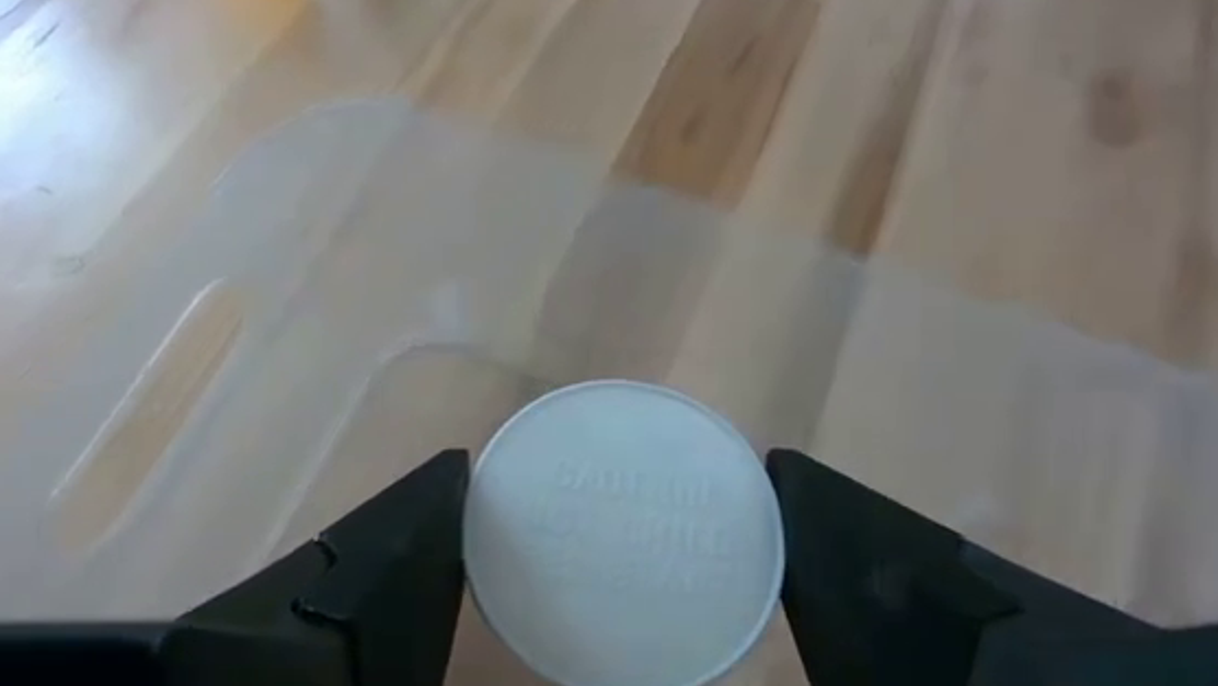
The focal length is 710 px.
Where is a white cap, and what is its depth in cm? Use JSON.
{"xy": [623, 511], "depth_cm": 9.5}
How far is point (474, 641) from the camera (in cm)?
17.8
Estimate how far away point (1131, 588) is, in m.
0.187
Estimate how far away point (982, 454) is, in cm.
20.1
